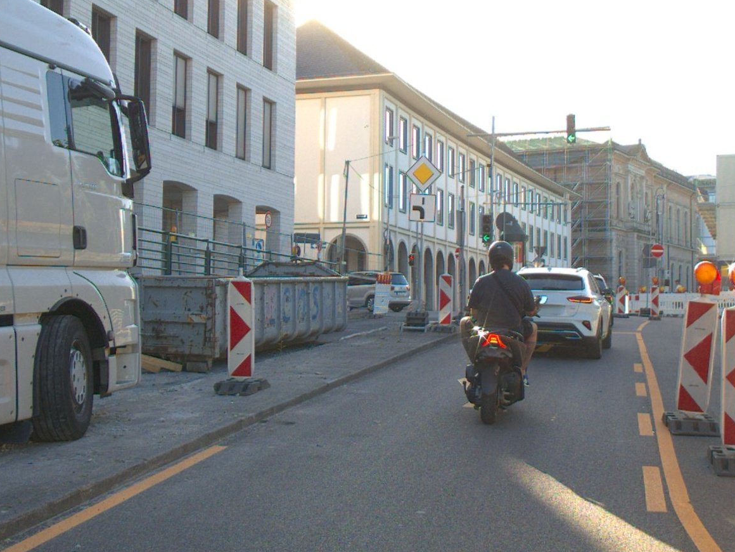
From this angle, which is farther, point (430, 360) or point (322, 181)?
point (322, 181)

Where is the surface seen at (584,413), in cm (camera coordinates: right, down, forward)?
(225, 135, 1069)

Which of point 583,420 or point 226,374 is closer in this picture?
point 583,420

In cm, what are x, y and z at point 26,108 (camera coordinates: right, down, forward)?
(-260, -122, 771)

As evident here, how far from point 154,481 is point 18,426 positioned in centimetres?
121

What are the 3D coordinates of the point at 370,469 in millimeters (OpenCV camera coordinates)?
(19, 1364, 7620)

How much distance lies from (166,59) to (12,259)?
985 inches

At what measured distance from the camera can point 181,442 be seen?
7.99m

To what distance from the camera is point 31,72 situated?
7861 millimetres

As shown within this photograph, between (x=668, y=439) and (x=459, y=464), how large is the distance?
237 centimetres

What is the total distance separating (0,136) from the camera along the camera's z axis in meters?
7.35

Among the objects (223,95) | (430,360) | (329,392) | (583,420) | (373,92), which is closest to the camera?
(583,420)

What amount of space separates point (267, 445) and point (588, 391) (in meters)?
5.24

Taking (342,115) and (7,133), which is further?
(342,115)

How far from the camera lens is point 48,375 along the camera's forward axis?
776 centimetres

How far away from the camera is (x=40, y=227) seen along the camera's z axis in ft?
25.6

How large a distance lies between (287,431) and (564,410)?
127 inches

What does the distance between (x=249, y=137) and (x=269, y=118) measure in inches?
94.0

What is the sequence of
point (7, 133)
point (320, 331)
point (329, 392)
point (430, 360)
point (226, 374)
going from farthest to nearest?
1. point (320, 331)
2. point (430, 360)
3. point (226, 374)
4. point (329, 392)
5. point (7, 133)

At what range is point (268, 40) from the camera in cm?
4024

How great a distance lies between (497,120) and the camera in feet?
104

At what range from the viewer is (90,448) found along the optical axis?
7749 mm

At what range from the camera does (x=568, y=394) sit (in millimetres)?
12235
